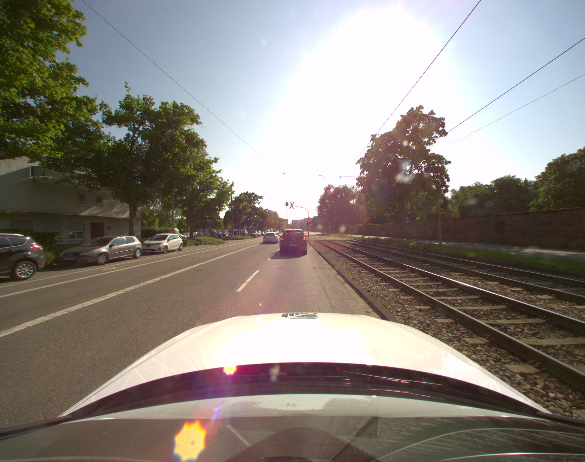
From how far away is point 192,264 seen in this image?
33.2 ft

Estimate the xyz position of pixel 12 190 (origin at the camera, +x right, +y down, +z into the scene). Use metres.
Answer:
(-21.11, -2.86, 16.28)

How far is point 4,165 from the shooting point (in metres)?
15.9

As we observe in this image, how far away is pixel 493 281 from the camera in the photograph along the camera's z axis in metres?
6.25

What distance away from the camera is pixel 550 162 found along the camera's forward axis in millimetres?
44399

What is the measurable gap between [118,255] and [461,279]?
52.9 feet

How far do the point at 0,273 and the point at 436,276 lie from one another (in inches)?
567

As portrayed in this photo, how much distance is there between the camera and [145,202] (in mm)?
18050

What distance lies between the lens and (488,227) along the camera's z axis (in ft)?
52.9

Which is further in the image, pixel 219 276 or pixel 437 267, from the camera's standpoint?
pixel 437 267

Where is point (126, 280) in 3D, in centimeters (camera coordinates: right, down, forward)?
(-543, 161, 698)

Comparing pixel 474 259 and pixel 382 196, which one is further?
pixel 382 196

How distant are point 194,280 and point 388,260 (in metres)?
8.37

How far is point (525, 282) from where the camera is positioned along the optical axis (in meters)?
5.57

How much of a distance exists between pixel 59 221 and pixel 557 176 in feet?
247

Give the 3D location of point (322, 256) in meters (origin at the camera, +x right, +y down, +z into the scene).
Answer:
(1.52, 1.52, 12.64)

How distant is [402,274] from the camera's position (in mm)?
7527

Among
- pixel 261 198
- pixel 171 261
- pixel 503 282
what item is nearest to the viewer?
pixel 503 282

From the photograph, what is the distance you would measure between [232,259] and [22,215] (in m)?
18.5

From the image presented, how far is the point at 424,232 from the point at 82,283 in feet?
89.9

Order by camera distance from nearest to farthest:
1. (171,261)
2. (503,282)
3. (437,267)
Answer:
(503,282) → (437,267) → (171,261)

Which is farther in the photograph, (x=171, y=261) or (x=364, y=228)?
(x=364, y=228)

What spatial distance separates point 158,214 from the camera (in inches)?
1314
